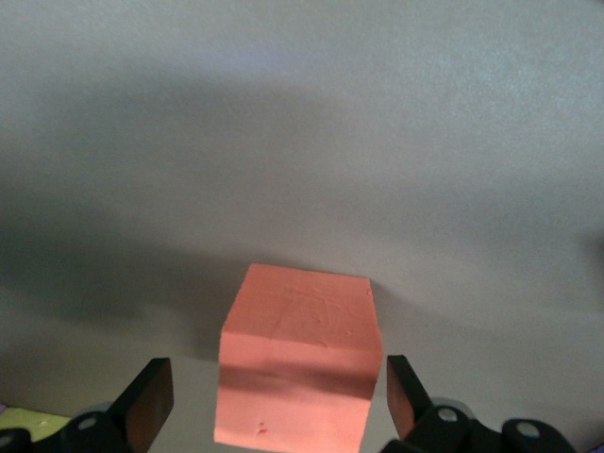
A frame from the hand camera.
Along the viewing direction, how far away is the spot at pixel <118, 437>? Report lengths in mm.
93
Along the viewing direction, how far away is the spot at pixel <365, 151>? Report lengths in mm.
166
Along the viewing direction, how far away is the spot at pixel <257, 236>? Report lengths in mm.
184
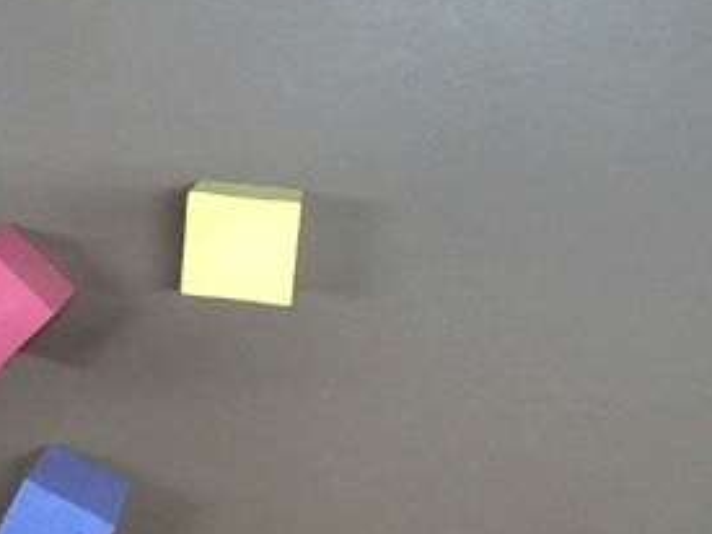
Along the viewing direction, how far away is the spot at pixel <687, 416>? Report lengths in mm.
652
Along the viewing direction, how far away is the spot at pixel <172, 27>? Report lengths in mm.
587
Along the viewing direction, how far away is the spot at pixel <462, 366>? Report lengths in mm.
639
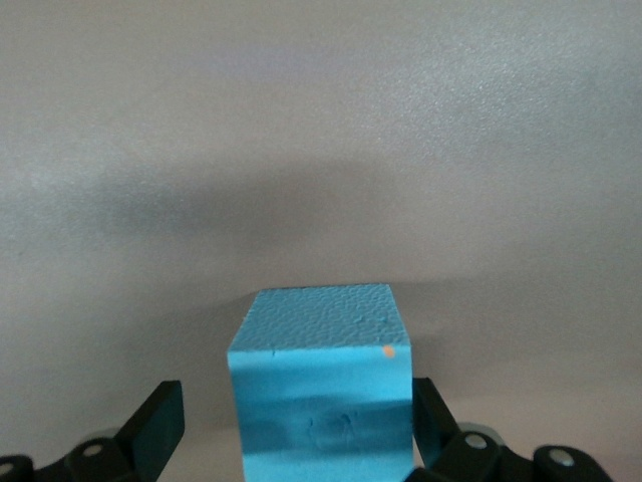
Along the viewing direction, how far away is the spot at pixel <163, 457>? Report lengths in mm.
129
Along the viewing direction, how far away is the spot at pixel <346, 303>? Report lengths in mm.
155
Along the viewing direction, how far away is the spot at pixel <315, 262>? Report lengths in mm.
172
